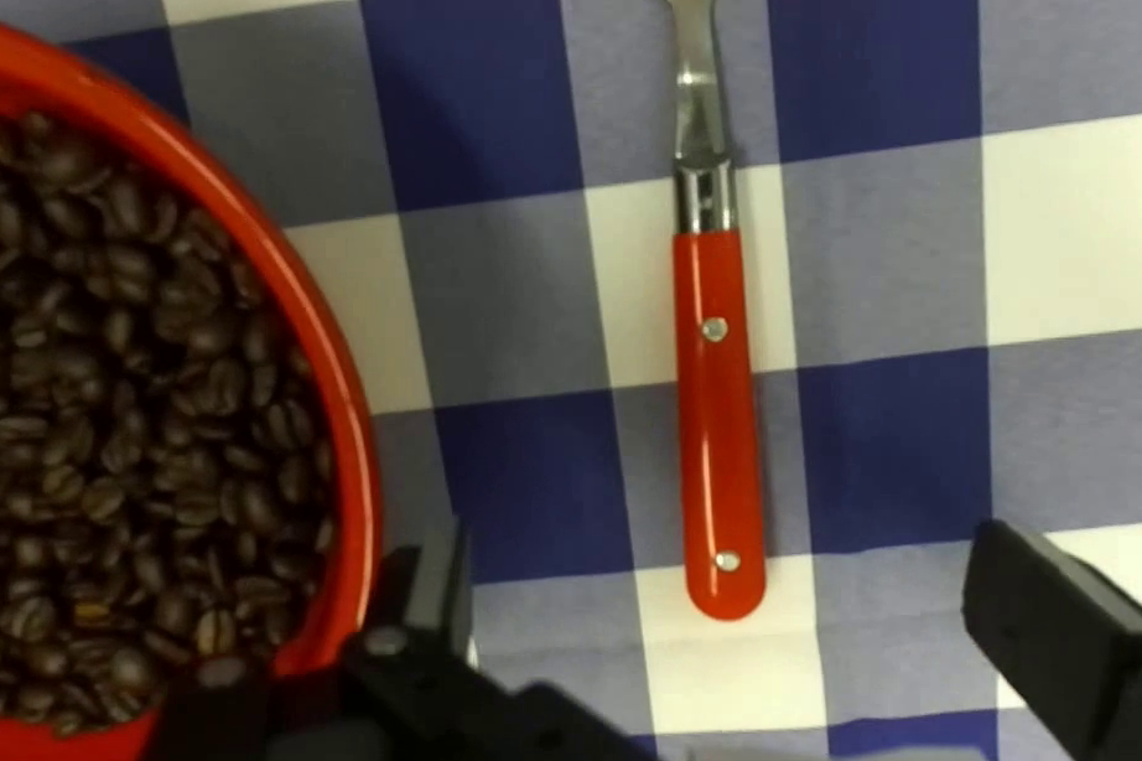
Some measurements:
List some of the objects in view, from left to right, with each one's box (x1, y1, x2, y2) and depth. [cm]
1. coffee bean: [0, 597, 58, 643]; 20.0 cm
2. coffee bean: [26, 643, 71, 679]; 20.3 cm

